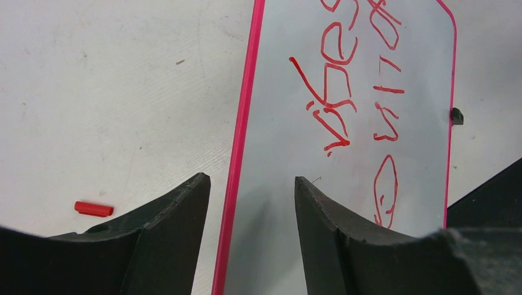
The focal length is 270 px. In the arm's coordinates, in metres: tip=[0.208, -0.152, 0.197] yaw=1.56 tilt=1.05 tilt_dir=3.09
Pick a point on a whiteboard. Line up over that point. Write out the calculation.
Whiteboard: at (343, 123)
Spot straight below the gripper: (250, 181)
Offset right in the image ~ 0.073 m
Offset up in the image ~ 0.049 m
Image right, in the arm's axes = (cos(yaw), sin(yaw)) = (cos(1.56), sin(1.56)) = (0.011, 1.000)
Image up, in the arm's axes = (-sin(yaw), cos(yaw)) = (-1.000, 0.011)
Move = offset right * image right + offset up * image up = 0.073 * (0.011, 1.000) + 0.049 * (-1.000, 0.011) = (-0.048, 0.074) m
New position = tip + move = (0.208, -0.152) + (-0.048, 0.074) = (0.160, -0.078) m
Length of the move = sqrt((-0.048)**2 + 0.074**2) = 0.088 m
Lined up before the move (within 0.02 m)? 0.088 >= 0.02, so no
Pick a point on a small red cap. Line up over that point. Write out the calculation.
Small red cap: at (85, 208)
Spot straight below the gripper: (250, 181)
Offset right in the image ~ -0.193 m
Offset up in the image ~ -0.026 m
Image right, in the arm's axes = (cos(yaw), sin(yaw)) = (cos(1.56), sin(1.56)) = (0.011, 1.000)
Image up, in the arm's axes = (-sin(yaw), cos(yaw)) = (-1.000, 0.011)
Move = offset right * image right + offset up * image up = -0.193 * (0.011, 1.000) + (-0.026) * (-1.000, 0.011) = (0.024, -0.193) m
New position = tip + move = (0.208, -0.152) + (0.024, -0.193) = (0.232, -0.345) m
Length of the move = sqrt(0.024**2 + (-0.193)**2) = 0.194 m
Lined up before the move (within 0.02 m)? 0.194 >= 0.02, so no
